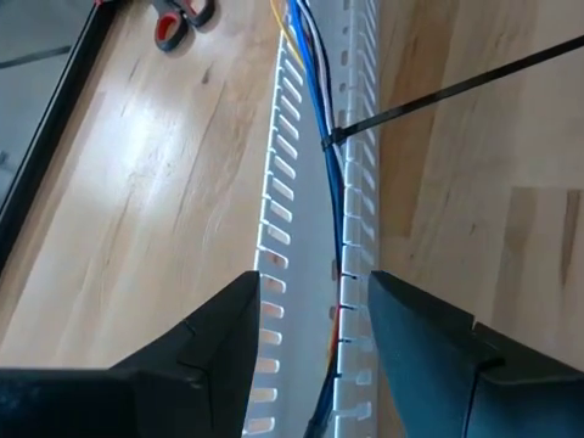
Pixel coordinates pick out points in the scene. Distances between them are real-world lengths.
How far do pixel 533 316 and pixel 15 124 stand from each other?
339.3 cm

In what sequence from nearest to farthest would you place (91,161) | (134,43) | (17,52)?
(91,161) < (134,43) < (17,52)

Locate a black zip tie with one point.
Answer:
(469, 83)

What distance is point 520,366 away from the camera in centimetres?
5.9

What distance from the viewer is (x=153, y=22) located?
0.43 metres

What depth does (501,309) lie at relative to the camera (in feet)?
0.62

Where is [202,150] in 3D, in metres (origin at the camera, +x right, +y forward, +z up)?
(-0.074, 0.324, 0.057)

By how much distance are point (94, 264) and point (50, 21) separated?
365.6 centimetres

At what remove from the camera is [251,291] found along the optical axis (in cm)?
8.9

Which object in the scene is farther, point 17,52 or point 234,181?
point 17,52

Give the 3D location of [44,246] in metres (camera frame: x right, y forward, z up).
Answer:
(-0.250, 0.386, -0.028)

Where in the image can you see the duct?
(280, 208)

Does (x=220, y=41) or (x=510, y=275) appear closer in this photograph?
(x=510, y=275)

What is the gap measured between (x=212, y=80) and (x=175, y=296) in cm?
19.1

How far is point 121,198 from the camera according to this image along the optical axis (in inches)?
13.90

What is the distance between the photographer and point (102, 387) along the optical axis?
0.03m

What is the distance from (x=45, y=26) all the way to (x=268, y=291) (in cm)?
387.3

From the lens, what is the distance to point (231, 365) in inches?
2.73

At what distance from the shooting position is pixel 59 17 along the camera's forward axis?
303.4 centimetres
